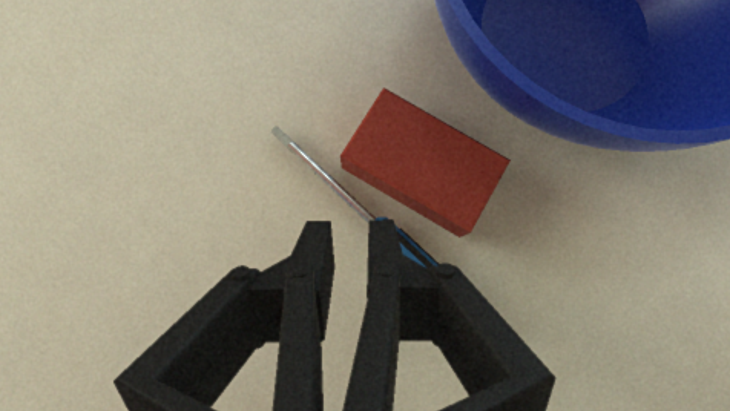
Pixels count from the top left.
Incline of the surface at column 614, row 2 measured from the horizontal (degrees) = 0
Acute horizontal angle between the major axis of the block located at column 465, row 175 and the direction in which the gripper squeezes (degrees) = 31
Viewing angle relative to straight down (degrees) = 10
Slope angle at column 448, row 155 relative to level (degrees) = 0
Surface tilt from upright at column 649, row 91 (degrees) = 43
